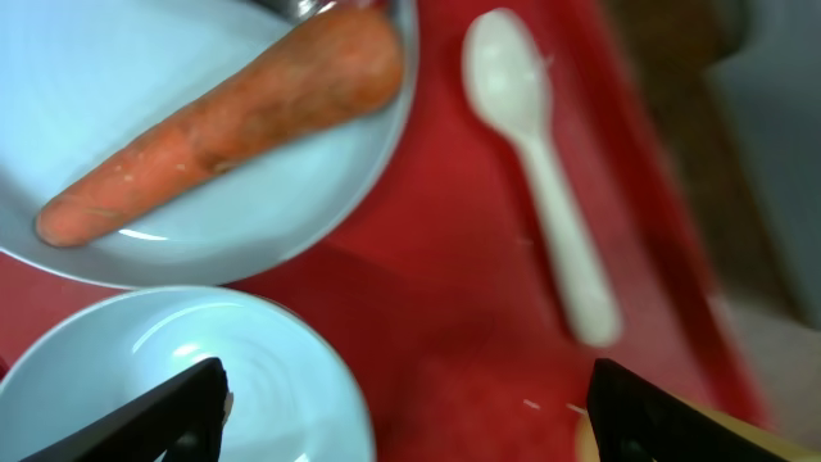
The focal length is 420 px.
how far till the fingertips are even with the carrot @ <323, 77>
(Unit: centimeters) Tell me briefly.
Answer:
The carrot @ <323, 77> is 7 cm ahead.
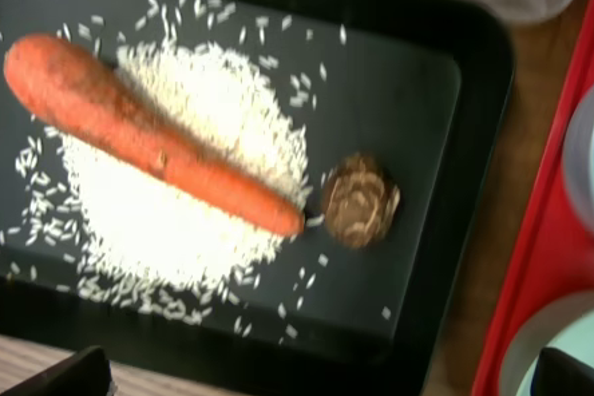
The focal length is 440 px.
how far till the fingertips are even with the black tray @ <347, 371>
(Unit: centimeters) Tell me briefly.
Answer:
The black tray @ <347, 371> is 10 cm ahead.
